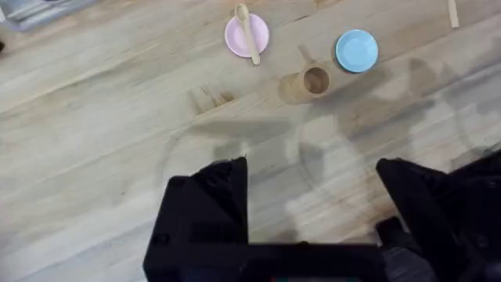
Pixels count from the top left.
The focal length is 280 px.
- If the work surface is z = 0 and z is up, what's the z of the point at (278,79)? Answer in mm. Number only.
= 0
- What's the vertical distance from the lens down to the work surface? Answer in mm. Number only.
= 517
